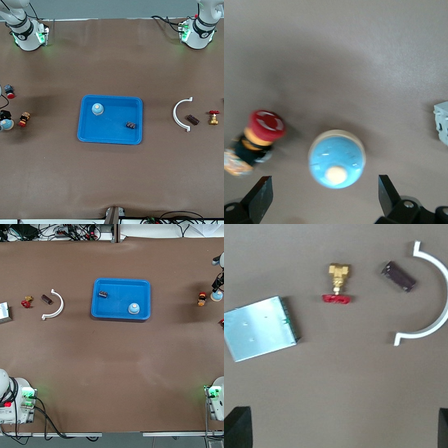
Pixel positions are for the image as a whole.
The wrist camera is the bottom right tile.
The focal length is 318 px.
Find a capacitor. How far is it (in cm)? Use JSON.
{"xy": [398, 276], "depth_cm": 57.5}
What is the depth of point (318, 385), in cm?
65.8
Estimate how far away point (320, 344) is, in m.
0.638
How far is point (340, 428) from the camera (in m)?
0.677
